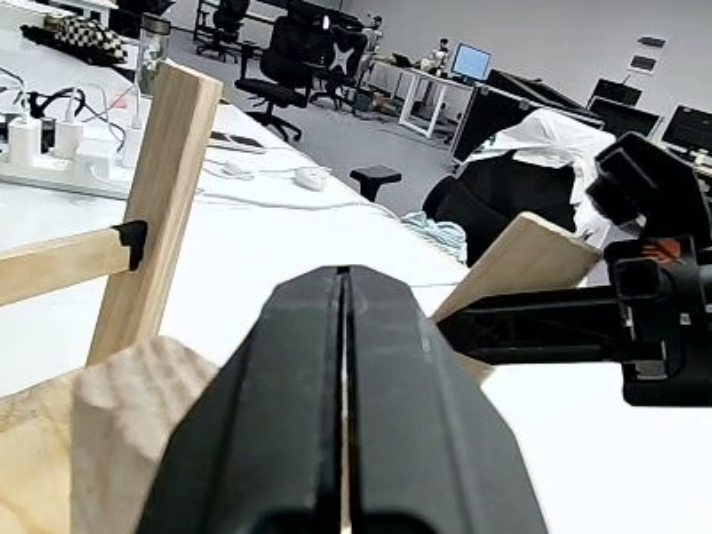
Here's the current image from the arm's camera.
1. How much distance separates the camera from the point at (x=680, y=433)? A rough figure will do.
About 563 mm
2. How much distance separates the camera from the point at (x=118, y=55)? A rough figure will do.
About 1227 mm
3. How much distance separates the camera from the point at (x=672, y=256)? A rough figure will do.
About 207 mm
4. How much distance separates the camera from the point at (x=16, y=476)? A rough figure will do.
About 265 mm
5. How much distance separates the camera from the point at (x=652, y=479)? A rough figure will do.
About 480 mm
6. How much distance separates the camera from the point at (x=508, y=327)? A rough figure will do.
About 223 mm
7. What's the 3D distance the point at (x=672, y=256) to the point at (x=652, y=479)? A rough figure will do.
About 357 mm
